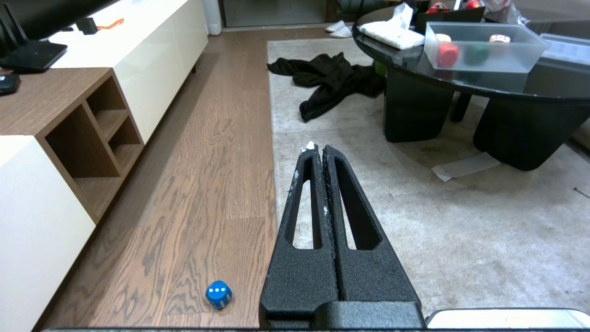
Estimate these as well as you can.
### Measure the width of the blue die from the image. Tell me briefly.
Roughly 6.9 centimeters.

